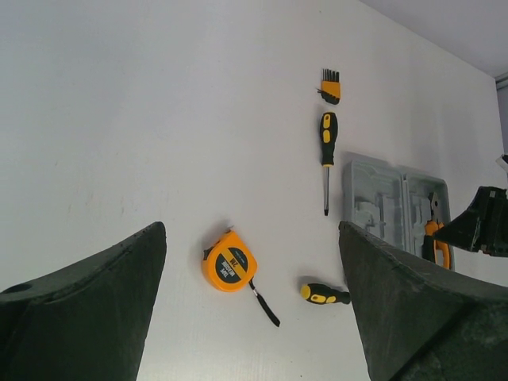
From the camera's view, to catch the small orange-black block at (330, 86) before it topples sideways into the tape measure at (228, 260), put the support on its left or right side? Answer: Left.
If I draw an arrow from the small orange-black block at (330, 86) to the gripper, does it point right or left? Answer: Left.
